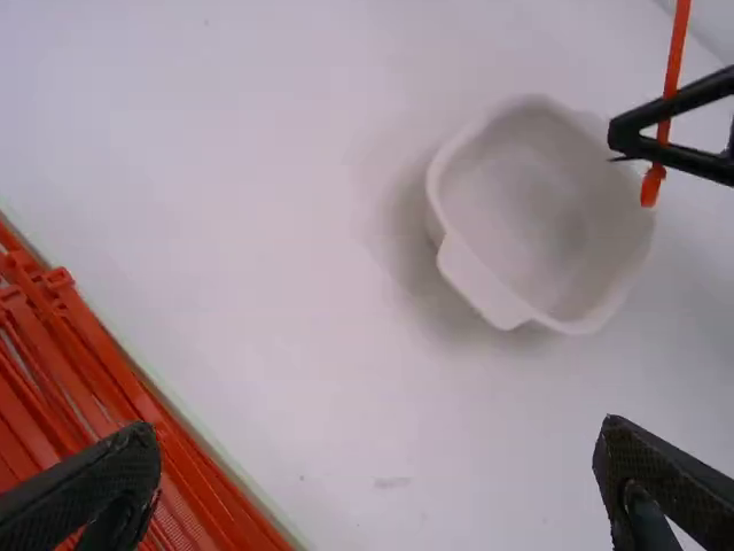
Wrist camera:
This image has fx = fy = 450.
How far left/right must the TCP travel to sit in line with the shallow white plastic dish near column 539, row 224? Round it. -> The left/right displacement of the shallow white plastic dish near column 539, row 224 relative to the tool tip is 5 inches to the right.
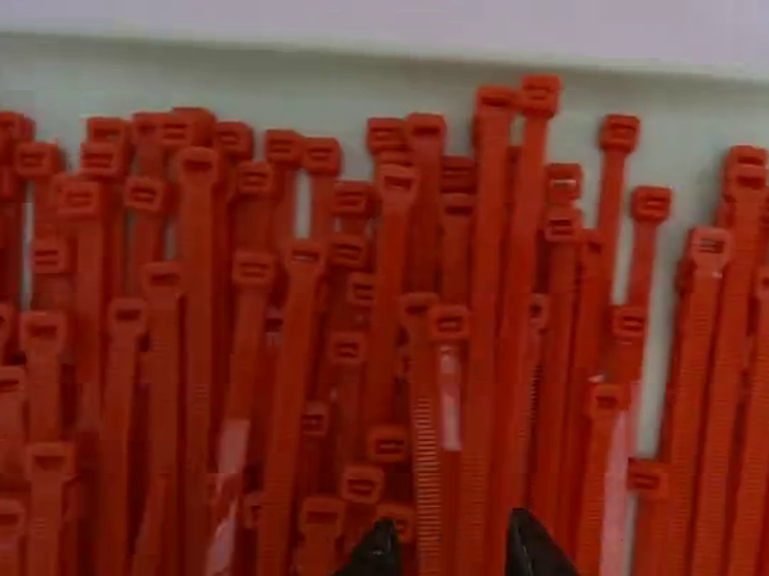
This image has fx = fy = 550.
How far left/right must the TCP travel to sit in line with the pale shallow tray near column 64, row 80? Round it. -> The left/right displacement of the pale shallow tray near column 64, row 80 relative to the tool tip is 4 inches to the left.
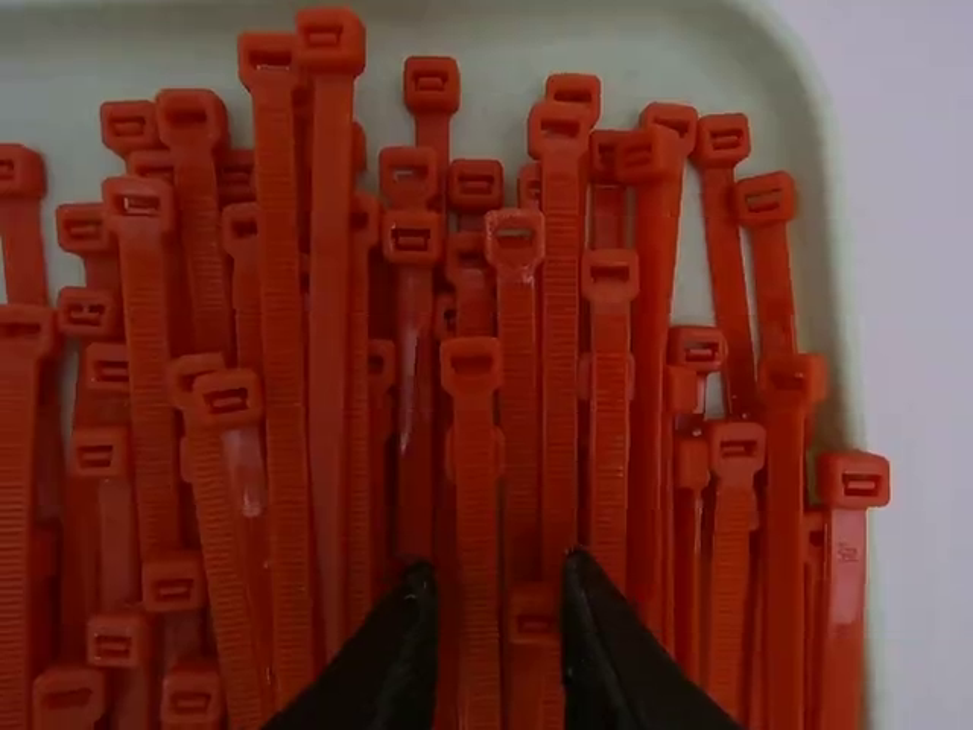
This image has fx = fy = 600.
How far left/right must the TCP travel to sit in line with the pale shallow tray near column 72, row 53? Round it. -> The left/right displacement of the pale shallow tray near column 72, row 53 relative to the tool tip is 3 inches to the left.
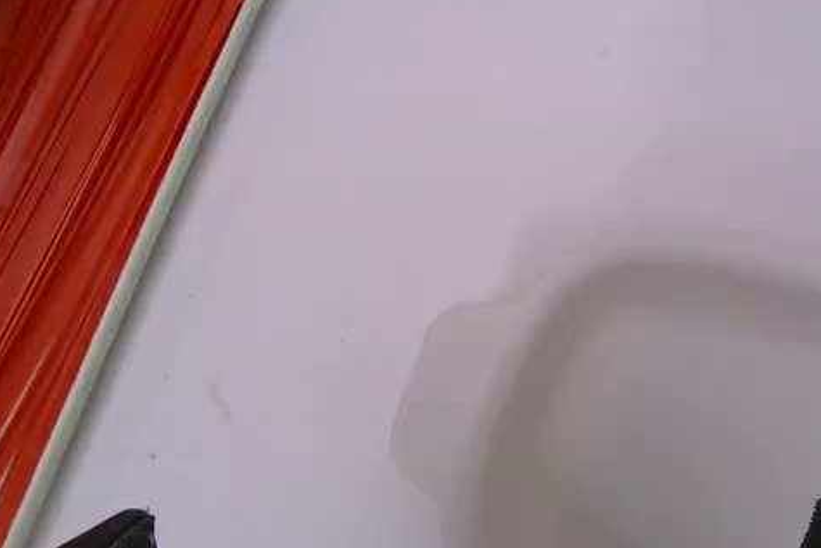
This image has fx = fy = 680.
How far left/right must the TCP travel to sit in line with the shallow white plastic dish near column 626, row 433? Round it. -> The left/right displacement of the shallow white plastic dish near column 626, row 433 relative to the tool tip is 2 inches to the right.
